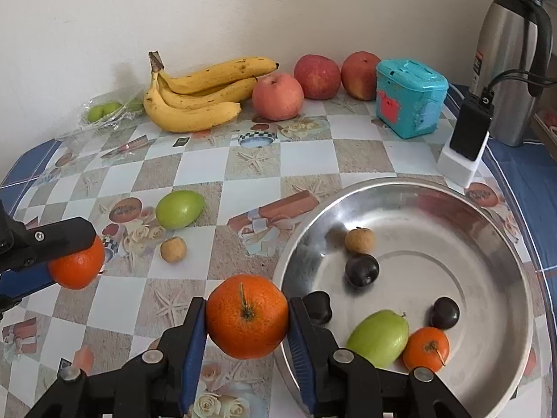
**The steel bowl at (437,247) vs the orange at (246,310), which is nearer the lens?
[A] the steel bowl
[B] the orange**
B

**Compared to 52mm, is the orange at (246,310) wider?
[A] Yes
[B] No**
B

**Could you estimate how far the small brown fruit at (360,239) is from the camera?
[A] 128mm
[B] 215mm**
B

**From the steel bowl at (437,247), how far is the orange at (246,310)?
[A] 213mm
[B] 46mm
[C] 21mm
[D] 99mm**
A

